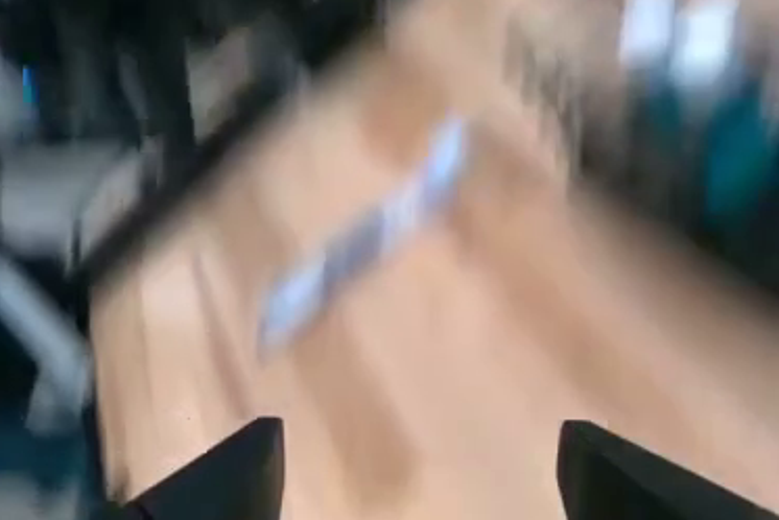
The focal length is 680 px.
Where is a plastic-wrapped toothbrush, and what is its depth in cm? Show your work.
Position in the image: (308, 287)
Edge pixels: (258, 343), (466, 143)
Apparent span = √((466 − 258)² + (343 − 143)²) = 289 px
Real span ≈ 20.4 cm
Depth = focal length × real span ÷ apparent span = 680 × 20.4 ÷ 289 = 48.0 cm
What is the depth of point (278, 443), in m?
0.098
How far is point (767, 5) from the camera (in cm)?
37.1
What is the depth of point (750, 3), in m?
0.378
